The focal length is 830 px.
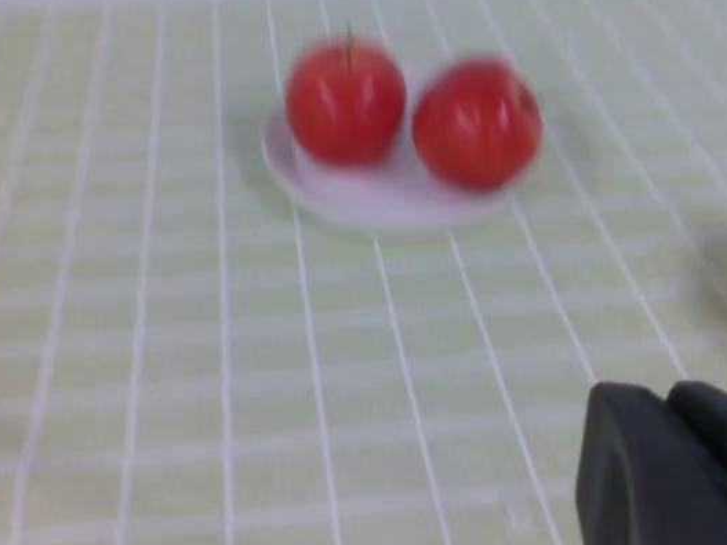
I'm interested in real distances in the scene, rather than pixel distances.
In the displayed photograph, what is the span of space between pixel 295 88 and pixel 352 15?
0.20 metres

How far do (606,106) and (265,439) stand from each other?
1.123 ft

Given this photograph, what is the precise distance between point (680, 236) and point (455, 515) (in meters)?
0.22

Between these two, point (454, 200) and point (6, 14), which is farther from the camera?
point (6, 14)

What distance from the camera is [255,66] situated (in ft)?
2.03

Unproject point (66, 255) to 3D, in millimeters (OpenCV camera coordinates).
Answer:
(-167, -9, 466)

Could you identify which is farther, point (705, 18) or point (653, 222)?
point (705, 18)

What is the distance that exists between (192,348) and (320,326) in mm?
65

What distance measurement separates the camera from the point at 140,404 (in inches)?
15.18

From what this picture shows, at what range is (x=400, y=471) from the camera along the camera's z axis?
357mm

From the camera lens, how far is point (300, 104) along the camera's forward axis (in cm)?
50.2

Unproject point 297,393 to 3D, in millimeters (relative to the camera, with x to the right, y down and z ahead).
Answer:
(-31, 57, 389)

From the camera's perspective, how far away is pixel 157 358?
0.41 meters

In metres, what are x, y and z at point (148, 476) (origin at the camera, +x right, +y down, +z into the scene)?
(-0.093, 0.088, 0.357)

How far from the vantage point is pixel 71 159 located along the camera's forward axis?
53.7 centimetres

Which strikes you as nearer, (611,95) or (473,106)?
(473,106)

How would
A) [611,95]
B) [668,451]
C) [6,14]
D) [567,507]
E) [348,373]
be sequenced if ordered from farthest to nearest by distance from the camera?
1. [6,14]
2. [611,95]
3. [348,373]
4. [567,507]
5. [668,451]

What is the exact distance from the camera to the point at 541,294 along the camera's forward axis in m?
0.43

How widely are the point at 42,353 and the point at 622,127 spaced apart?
1.250 feet

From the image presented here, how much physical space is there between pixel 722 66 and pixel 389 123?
0.26 m

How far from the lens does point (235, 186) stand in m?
0.51

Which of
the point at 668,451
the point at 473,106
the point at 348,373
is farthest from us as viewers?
the point at 473,106

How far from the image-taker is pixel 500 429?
37.2cm
